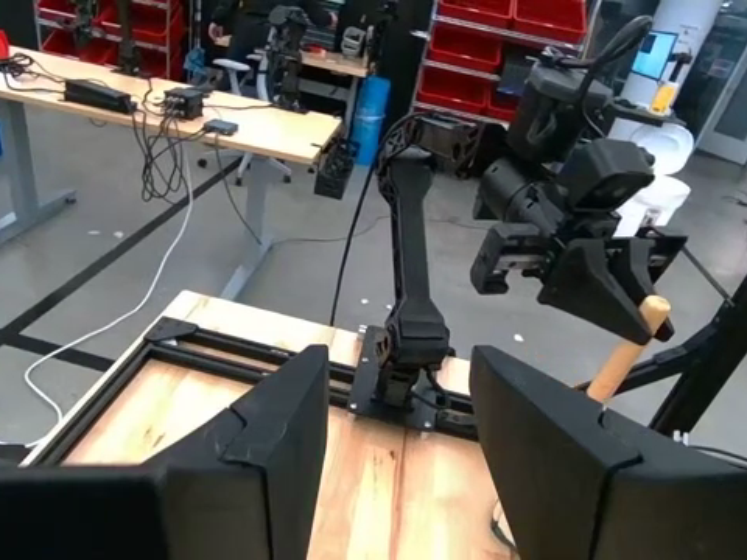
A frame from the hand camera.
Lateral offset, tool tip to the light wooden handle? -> 18.3 cm to the right
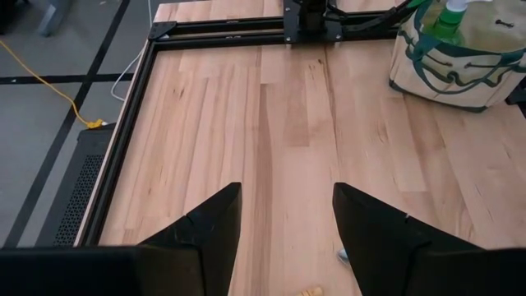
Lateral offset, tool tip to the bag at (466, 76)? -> 29.2 cm to the right
